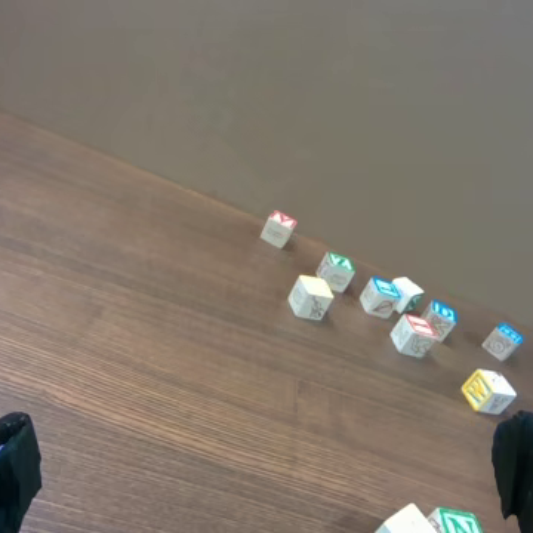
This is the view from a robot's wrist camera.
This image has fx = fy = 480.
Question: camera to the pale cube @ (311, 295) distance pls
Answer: 0.46 m.

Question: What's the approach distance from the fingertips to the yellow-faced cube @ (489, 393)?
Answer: 0.28 m.

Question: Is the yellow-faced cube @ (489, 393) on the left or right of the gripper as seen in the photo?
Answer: Right.

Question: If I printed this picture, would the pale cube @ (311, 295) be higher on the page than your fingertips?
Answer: Yes.

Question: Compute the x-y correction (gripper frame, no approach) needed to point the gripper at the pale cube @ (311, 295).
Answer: Right by 0.03 m, down by 0.15 m.

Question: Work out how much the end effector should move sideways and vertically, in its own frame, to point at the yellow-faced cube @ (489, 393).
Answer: Right by 0.20 m, down by 0.23 m.

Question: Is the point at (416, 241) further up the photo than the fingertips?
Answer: Yes.

